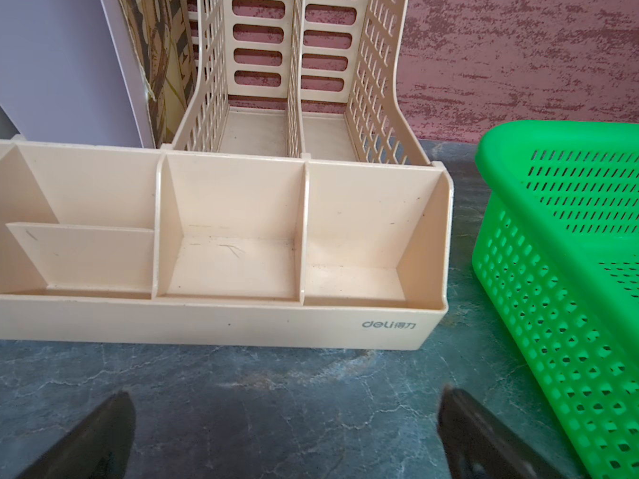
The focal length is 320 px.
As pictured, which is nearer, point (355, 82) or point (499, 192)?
point (499, 192)

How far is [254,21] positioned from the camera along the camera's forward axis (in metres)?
0.343

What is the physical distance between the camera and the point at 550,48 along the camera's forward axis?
402mm

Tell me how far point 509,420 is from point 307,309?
136 millimetres

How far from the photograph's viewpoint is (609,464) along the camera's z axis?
0.166 metres

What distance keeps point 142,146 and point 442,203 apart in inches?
7.16

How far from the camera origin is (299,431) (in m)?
0.178

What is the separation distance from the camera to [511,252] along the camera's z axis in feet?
0.703

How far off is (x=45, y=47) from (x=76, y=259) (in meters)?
0.106

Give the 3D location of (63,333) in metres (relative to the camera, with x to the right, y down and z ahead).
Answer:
(-0.151, 0.052, 0.175)

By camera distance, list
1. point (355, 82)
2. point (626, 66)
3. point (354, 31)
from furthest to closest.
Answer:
point (626, 66), point (355, 82), point (354, 31)

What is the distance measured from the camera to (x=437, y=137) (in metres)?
0.473

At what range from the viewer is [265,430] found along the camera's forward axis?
0.576 feet

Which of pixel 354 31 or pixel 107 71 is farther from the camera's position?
pixel 354 31

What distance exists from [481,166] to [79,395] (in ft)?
0.886

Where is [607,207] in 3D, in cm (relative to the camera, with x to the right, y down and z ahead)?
(24.0, -2.6, 29.4)

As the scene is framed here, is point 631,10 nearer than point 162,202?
No

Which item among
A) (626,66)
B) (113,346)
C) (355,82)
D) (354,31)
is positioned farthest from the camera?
(626,66)

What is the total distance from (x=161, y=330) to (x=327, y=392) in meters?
0.104

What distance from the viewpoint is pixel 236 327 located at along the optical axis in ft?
0.602

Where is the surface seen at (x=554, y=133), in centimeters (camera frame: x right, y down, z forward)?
(17.1, -7.3, 25.0)

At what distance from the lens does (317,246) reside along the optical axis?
23.2 centimetres

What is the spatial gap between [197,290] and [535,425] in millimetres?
212
